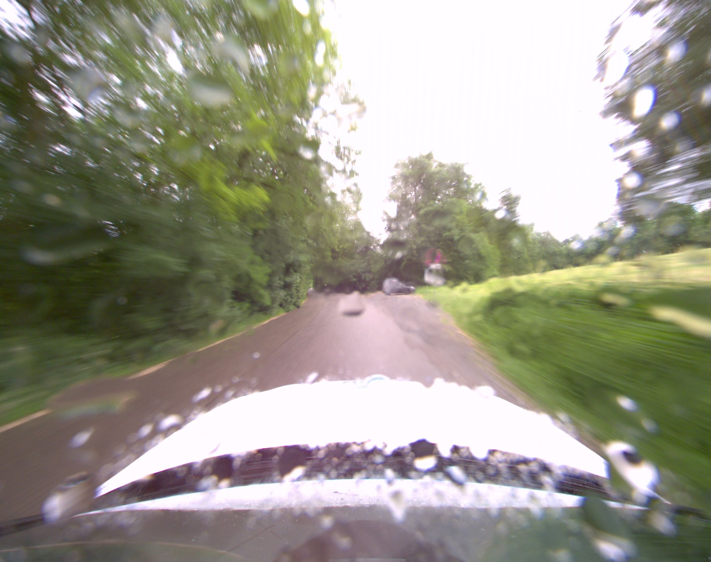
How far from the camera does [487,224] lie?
9.27m

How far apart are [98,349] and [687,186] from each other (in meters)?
11.5

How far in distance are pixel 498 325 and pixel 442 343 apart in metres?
1.81

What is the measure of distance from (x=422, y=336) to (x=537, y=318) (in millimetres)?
2831

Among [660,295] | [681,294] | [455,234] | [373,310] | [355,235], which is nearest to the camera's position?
[681,294]

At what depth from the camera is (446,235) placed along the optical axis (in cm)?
3540

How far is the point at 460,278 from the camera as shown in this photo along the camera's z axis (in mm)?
37465

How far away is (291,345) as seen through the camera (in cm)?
695

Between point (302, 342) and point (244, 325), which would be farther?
point (244, 325)

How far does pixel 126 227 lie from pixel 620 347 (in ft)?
29.8

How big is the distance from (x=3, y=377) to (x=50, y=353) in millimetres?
882

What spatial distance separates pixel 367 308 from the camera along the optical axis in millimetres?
15810

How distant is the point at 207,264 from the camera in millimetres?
6683

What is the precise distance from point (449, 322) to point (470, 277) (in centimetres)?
2946

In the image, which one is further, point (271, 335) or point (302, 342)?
point (271, 335)

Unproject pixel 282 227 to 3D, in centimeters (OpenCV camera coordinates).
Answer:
(-476, -312, 1632)

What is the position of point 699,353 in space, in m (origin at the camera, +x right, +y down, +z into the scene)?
(4.00, 0.86, 3.14)

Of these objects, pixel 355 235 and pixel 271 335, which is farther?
pixel 355 235

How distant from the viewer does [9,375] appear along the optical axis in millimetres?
3787

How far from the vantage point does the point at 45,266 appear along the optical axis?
485cm

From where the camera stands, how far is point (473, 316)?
29.8ft

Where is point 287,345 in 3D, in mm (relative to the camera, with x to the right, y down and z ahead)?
(-1905, 1705, 6949)

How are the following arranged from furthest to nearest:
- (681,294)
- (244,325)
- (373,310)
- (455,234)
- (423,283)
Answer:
(423,283)
(455,234)
(373,310)
(244,325)
(681,294)
